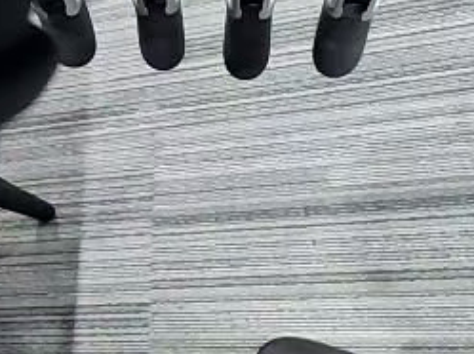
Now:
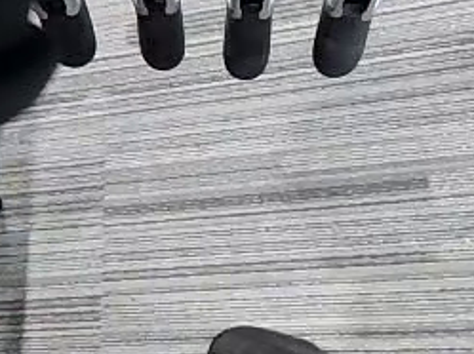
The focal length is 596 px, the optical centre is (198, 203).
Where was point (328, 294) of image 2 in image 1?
[374, 307]
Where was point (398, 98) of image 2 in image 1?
[448, 113]
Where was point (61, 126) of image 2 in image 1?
[112, 138]
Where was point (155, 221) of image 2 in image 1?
[202, 232]
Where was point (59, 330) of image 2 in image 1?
[108, 335]
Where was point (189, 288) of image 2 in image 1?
[235, 298]
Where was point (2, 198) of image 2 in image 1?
[55, 207]
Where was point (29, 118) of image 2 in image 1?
[81, 131]
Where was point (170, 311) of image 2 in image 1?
[217, 320]
